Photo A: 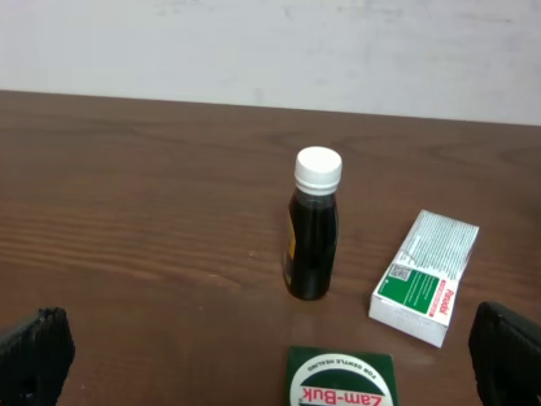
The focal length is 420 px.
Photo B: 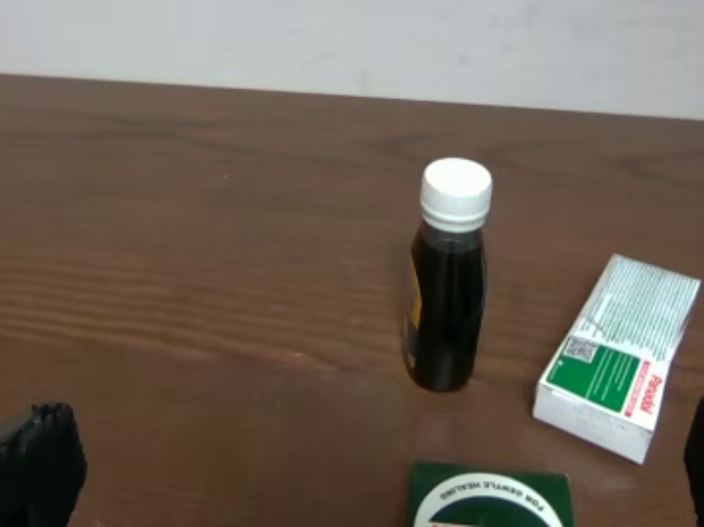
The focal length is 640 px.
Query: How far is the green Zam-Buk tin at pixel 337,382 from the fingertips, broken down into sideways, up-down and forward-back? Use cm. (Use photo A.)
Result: 4.3 cm to the right / 13.3 cm down / 8.9 cm forward
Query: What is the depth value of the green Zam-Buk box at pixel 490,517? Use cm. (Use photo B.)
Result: around 23.3 cm
